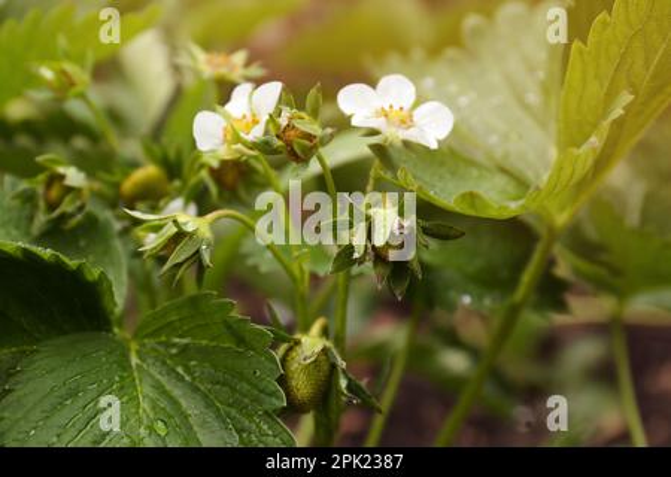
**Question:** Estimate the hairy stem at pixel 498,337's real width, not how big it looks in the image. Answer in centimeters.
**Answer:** 0.4 centimeters

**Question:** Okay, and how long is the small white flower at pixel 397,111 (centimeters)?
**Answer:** 2.5 centimeters

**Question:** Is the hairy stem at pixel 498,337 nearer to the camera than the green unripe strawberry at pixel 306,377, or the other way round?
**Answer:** the green unripe strawberry

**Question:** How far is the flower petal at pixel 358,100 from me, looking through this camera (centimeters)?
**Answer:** 33.2 centimeters

